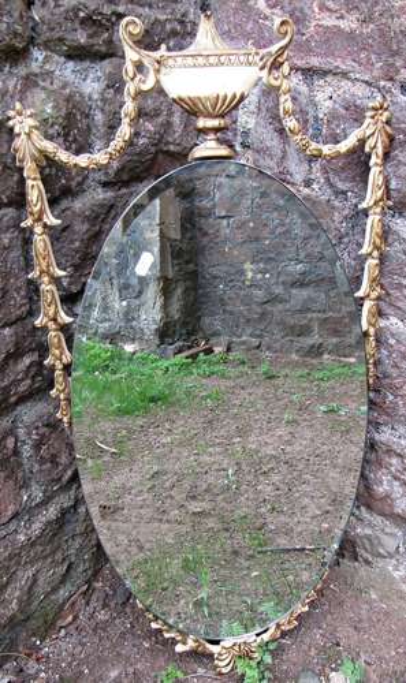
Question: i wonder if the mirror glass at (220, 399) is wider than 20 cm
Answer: yep

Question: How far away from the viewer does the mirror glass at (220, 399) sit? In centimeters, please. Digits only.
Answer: 136.6

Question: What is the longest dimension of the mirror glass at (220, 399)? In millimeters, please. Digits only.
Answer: 670

